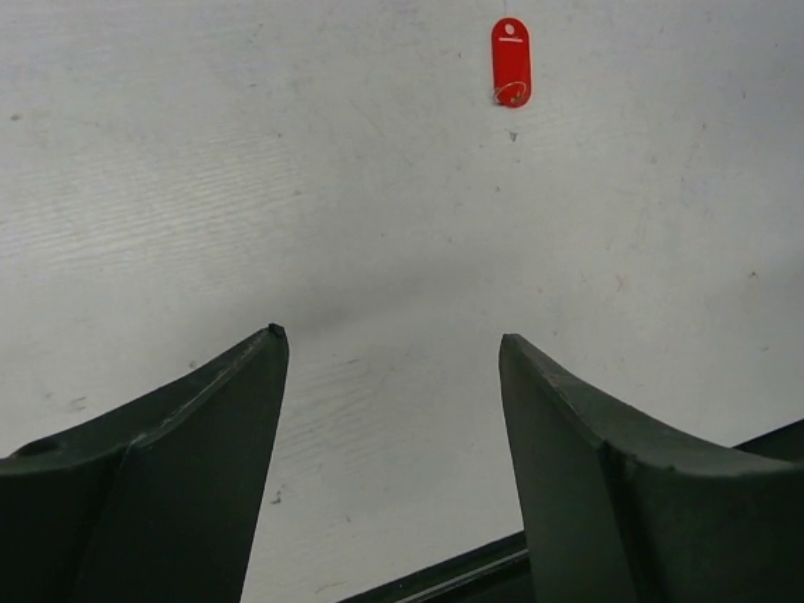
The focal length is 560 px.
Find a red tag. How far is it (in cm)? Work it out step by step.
Location: (513, 86)
Edge pixels: (509, 18), (514, 107)
Size in the image = sqrt((514 - 509)^2 + (107 - 18)^2) = 89 px
Physical size: about 4.9 cm
Distance = focal length * physical size / size in the image = 560 * 4.9 / 89 = 30.8 cm
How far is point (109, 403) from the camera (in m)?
0.256
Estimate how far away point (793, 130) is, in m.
0.361
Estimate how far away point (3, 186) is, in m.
0.240
